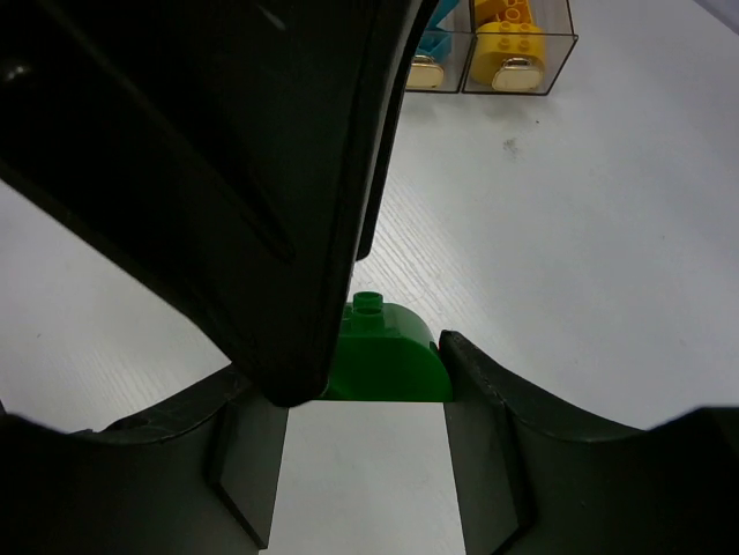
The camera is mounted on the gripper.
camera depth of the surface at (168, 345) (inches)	13
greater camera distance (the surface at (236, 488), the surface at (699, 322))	surface at (699, 322)
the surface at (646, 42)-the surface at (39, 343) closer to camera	surface at (39, 343)
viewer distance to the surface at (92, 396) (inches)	13
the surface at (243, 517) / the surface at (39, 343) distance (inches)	13
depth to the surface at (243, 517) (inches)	4
